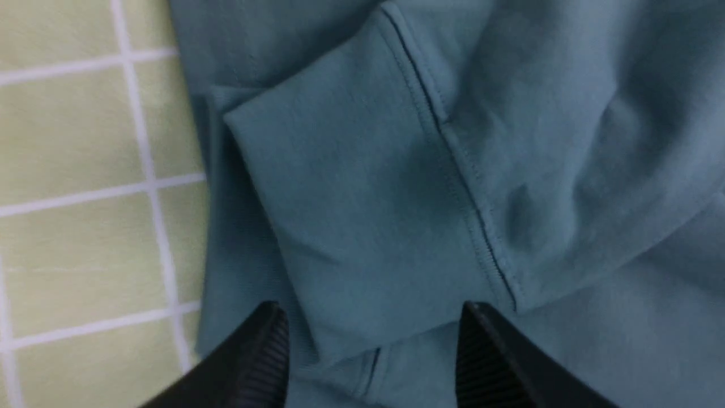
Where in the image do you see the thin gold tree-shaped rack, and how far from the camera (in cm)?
I don't see the thin gold tree-shaped rack anywhere in the frame.
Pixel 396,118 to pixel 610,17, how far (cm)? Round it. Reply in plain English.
8cm or so.
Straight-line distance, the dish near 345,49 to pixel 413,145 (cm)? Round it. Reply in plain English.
This photo doesn't show any dish.
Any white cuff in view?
Nope.
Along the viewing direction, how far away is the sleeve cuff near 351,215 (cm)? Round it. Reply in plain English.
It's 16cm away.
